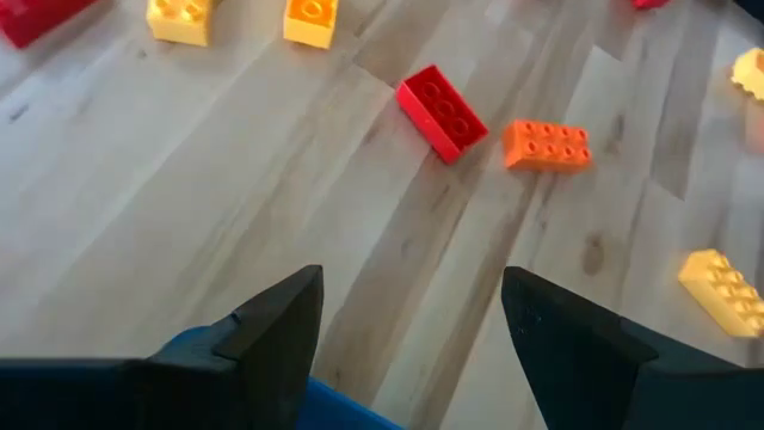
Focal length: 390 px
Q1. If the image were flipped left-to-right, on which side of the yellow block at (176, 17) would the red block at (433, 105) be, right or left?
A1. left

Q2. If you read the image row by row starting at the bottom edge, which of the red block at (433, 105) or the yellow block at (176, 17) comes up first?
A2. the red block

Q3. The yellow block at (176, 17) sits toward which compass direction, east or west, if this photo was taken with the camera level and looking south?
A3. east

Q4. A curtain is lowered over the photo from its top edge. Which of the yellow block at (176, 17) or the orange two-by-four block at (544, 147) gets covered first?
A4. the yellow block

